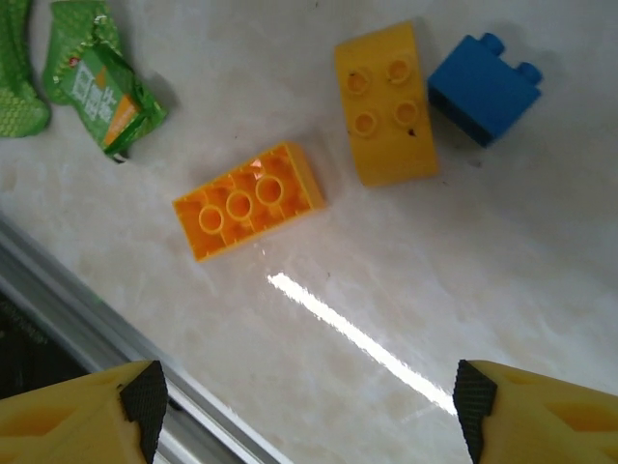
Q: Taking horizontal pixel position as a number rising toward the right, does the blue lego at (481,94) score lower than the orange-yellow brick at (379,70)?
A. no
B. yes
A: A. no
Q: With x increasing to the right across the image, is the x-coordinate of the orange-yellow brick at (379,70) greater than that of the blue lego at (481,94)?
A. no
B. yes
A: A. no
